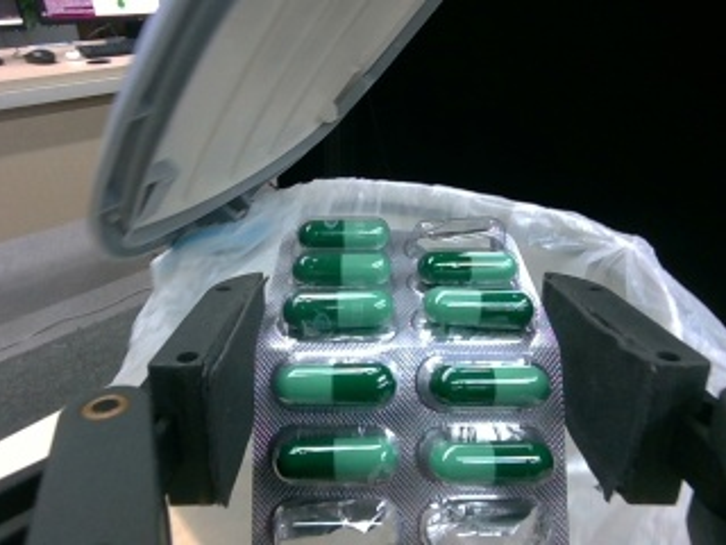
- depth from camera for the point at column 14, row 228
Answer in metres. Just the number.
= 1.336
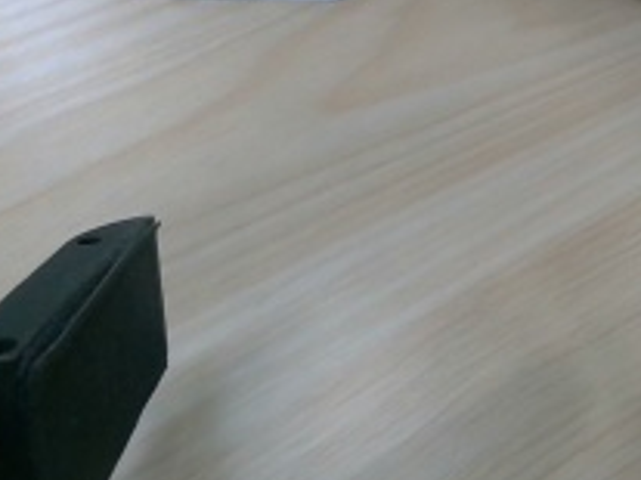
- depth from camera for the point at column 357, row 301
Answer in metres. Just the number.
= 0.130
